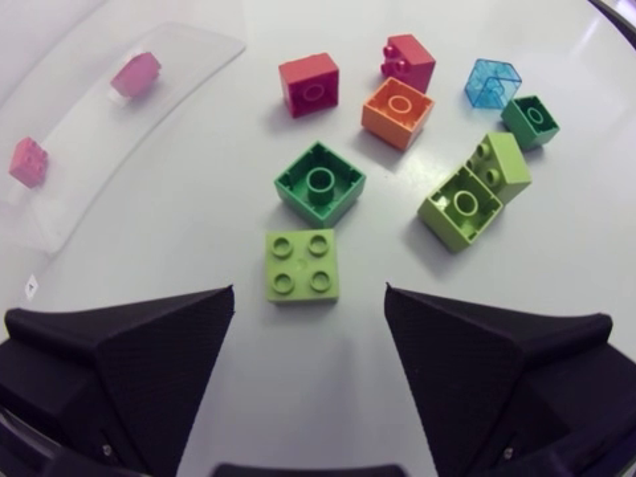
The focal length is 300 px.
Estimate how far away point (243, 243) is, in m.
0.156
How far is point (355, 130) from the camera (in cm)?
17.7
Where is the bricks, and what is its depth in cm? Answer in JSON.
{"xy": [135, 76], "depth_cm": 19.5}
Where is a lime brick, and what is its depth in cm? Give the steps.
Position in the image: (304, 263)
Edge pixels: (263, 266), (336, 264)
Size in the image = √((336 − 263)² + (266 − 264)²) = 73 px
Real size ≈ 3.2 cm
Distance from the camera = focal length × real size ÷ size in the image = 300 × 3.2 ÷ 73 = 13.2 cm
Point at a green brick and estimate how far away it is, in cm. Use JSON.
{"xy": [321, 182], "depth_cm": 15.2}
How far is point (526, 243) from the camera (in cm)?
14.4
